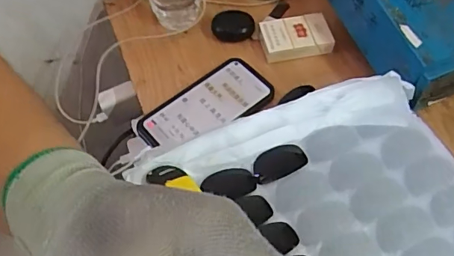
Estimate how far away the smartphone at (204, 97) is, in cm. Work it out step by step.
Edges: (151, 147), (259, 74)
True span across the line of sight ≈ 15.9 cm
Apparent span = √((259 − 151)² + (147 − 74)²) = 130 px
Focal length ≈ 460 px
Distance from the camera = focal length × true span ÷ apparent span = 460 × 15.9 ÷ 130 = 56.3 cm
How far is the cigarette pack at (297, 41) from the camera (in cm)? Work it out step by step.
Edges: (261, 43), (331, 31)
True span across the line of sight ≈ 9.5 cm
Apparent span = √((331 − 261)² + (43 − 31)²) = 71 px
Distance from the camera = focal length × true span ÷ apparent span = 460 × 9.5 ÷ 71 = 61.5 cm
